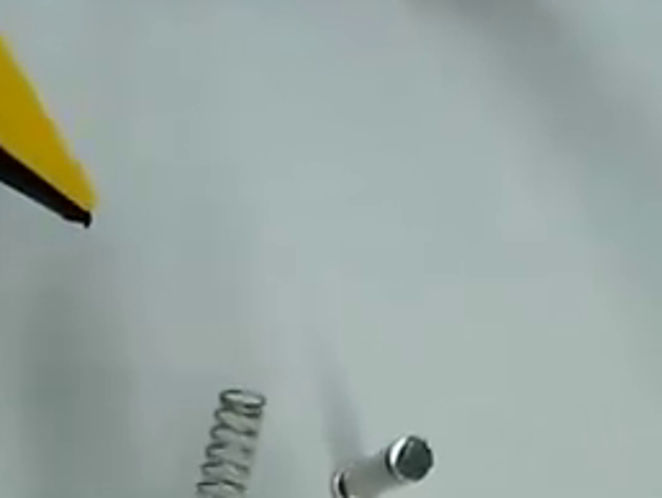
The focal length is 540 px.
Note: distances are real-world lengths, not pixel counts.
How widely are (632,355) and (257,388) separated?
6.79 inches

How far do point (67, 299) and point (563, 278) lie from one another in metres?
0.21

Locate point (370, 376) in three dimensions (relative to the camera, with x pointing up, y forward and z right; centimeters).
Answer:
(-4.5, 19.2, 1.5)

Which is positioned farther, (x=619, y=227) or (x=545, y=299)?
(x=619, y=227)

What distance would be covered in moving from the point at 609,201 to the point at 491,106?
83mm

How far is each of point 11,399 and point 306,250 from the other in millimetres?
125

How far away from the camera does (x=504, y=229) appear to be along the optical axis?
24.3 cm

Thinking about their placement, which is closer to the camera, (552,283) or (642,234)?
(552,283)

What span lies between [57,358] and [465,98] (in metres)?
0.24

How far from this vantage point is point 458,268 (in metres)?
0.23

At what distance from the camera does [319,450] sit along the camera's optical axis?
17.4cm

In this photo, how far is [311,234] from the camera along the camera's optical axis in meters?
0.22

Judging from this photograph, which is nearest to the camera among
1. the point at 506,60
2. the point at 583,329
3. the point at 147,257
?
the point at 147,257

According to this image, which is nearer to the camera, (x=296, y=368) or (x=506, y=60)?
(x=296, y=368)

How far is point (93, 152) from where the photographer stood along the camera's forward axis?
0.22m

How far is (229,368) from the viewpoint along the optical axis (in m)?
0.18

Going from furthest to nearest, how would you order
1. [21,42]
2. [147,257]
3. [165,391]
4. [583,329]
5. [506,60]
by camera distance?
[506,60] > [21,42] > [583,329] > [147,257] > [165,391]

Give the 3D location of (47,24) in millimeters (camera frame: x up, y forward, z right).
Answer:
(139, 272, -158)

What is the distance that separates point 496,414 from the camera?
19.4 cm

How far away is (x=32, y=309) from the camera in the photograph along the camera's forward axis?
0.18 m

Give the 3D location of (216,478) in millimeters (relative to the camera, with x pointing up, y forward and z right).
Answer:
(-74, 162, -35)

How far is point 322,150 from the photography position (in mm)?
247

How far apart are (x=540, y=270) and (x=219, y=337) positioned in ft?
0.47
